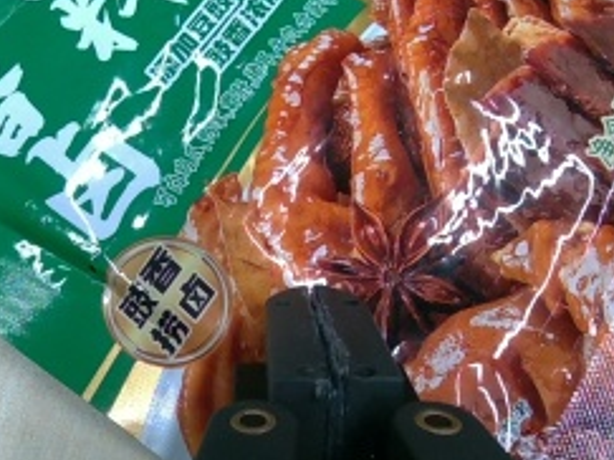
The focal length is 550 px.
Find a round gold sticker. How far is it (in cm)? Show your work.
Location: (165, 302)
Opposite edges: (104, 302), (231, 302)
Apparent size = 231 − 104 = 127 px
Real size ≈ 2.5 cm
Distance = focal length × real size / apparent size = 550 × 2.5 / 127 = 10.8 cm
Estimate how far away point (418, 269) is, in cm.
11.0
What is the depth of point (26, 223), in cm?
11.1
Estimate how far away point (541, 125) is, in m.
0.116
